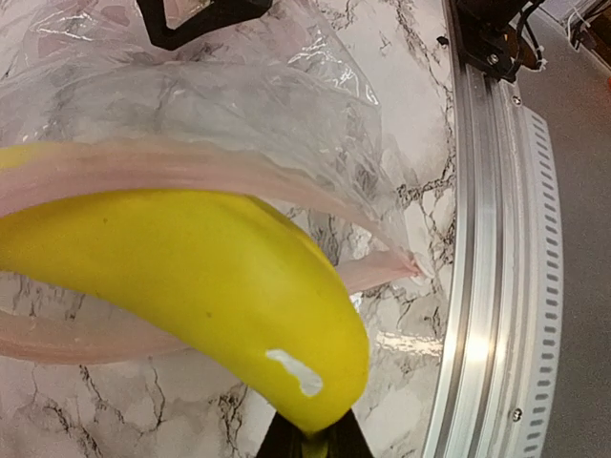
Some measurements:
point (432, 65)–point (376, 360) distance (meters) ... 0.238
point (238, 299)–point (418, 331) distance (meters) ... 0.143
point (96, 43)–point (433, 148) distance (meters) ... 0.256
